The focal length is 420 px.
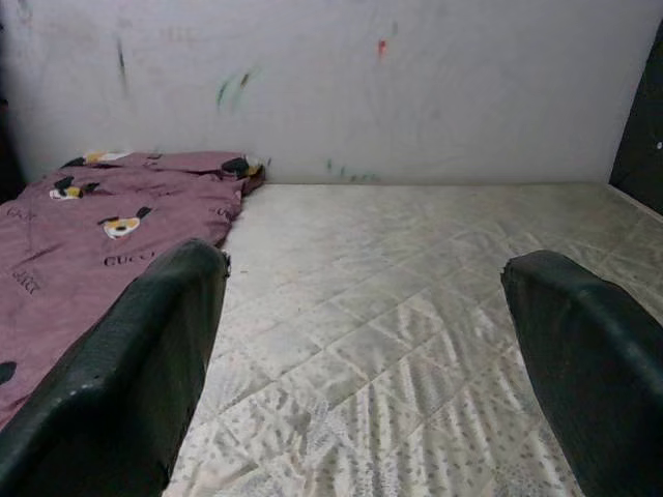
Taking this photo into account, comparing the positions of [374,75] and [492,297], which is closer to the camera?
[492,297]

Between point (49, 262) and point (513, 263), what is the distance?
983 mm

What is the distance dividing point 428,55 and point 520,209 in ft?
1.611

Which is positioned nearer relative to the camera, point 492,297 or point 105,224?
point 492,297

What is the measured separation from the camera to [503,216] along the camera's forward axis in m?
1.087

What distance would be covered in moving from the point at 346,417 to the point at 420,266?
409 millimetres

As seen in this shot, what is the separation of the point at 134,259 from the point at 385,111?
787 mm

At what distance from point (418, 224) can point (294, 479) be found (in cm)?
70.8

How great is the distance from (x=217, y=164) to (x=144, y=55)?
36.0cm

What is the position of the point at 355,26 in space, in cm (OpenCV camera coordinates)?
(5.9, -58.3, 112.5)

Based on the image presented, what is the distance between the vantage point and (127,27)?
1.138 metres

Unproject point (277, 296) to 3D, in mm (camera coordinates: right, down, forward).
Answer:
(-106, 101, 789)

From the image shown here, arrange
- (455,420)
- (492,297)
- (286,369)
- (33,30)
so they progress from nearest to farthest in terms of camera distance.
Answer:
(455,420)
(286,369)
(492,297)
(33,30)

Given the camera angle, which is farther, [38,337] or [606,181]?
[606,181]

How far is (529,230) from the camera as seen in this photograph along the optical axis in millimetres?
1018

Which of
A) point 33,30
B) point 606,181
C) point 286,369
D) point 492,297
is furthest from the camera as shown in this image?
point 606,181

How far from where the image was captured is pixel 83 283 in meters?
0.797

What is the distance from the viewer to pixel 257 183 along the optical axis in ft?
4.156

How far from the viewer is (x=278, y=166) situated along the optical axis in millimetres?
1302

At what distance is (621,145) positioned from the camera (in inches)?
47.91

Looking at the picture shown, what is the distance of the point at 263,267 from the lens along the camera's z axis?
88.1 centimetres

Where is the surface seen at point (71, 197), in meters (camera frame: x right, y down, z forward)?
(-0.700, -0.123, 1.114)

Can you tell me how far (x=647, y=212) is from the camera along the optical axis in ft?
3.584
